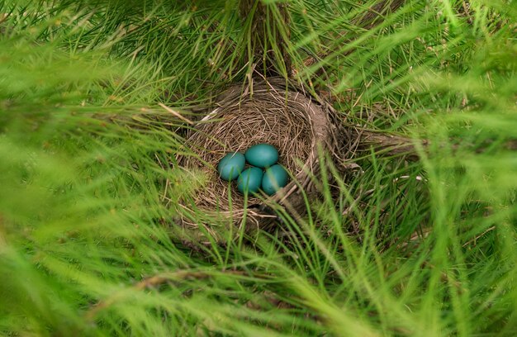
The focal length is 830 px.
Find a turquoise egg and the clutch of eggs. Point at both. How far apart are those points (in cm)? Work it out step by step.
Turquoise egg: at (262, 155), depth ~ 69.9 cm
Clutch of eggs: at (255, 171), depth ~ 69.5 cm
Difference across the image ~ 1.4 cm
Depth difference = 69.9 - 69.5 = 0.4 cm
Total distance = sqrt(difference across the image**2 + depth difference**2) = sqrt(1.4**2 + 0.4**2) = 1.5 cm
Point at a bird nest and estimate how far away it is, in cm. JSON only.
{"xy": [247, 130], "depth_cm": 72.1}
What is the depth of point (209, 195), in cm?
68.7
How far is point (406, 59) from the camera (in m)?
0.579
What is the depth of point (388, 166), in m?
0.588
